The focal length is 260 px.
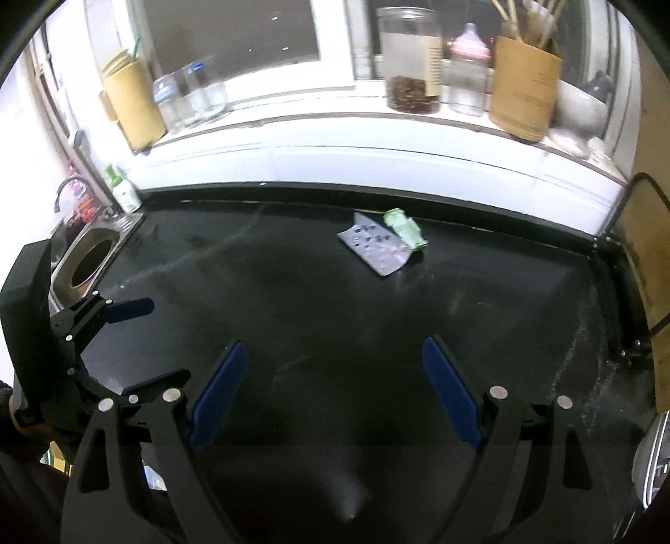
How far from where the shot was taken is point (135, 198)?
0.584m

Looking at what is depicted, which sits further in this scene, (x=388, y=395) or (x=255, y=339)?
(x=255, y=339)

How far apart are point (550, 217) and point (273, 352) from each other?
48.7 cm

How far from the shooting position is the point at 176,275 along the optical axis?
0.403m

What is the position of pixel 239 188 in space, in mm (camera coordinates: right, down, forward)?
(-201, -176, 480)

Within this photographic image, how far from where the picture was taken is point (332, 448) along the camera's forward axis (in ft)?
0.743

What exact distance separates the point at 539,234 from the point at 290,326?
0.431 m

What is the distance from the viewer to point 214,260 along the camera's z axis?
1.349ft

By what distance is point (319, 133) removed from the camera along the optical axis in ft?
1.167

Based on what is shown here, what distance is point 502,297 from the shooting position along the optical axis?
0.999ft

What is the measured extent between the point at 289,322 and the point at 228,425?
0.517ft

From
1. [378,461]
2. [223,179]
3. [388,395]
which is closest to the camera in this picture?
[378,461]

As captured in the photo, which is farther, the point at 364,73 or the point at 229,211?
the point at 229,211

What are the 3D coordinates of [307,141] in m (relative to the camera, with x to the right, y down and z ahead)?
(-0.048, -0.214, 0.374)

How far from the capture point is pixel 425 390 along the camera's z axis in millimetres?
252

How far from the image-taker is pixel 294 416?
25.2 centimetres

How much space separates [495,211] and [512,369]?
9.69 inches

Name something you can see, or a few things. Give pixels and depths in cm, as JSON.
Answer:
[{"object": "silver pill pack", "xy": [376, 247], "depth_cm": 37.3}, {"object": "black worktop", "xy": [293, 301], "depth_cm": 34.4}]
